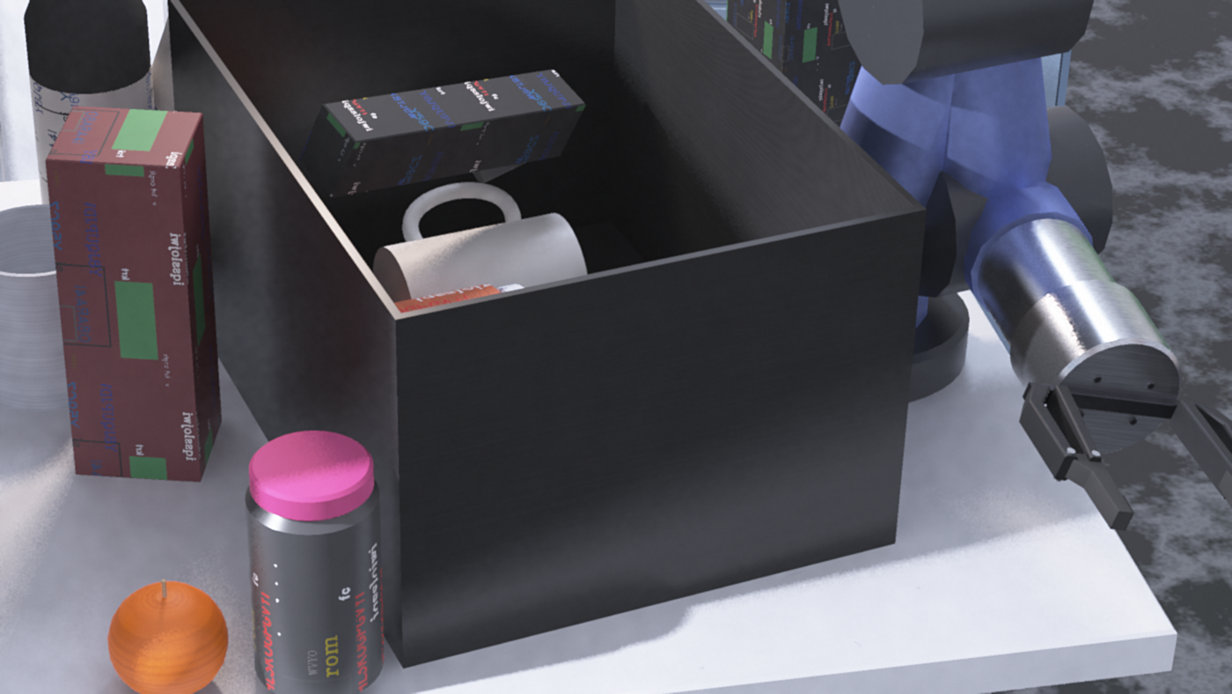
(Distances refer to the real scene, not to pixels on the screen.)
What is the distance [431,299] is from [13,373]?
26.3cm

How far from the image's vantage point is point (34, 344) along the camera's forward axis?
1.693 metres

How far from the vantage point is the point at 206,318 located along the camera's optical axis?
5.401 feet

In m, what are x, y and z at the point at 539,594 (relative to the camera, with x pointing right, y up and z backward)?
(-0.042, -0.134, -1.531)

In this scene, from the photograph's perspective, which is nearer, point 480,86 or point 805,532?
point 805,532

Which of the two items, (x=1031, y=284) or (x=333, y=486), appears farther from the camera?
(x=1031, y=284)

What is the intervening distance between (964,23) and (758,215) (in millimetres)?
217

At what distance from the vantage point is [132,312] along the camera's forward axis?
5.246 ft

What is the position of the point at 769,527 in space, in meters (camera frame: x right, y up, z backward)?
(0.086, -0.101, -1.577)

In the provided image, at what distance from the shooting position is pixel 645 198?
185.8 centimetres

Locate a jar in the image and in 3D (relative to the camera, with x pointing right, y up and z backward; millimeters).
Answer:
[315, 564], at (-152, -110, -1436)

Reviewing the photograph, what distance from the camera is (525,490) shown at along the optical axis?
4.890 feet

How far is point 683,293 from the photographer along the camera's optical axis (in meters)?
1.467

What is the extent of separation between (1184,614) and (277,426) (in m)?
1.162

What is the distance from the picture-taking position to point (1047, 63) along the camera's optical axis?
2622 mm

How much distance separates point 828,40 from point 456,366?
0.541 m

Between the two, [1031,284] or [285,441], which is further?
[1031,284]

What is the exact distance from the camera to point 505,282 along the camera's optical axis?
1.729 meters
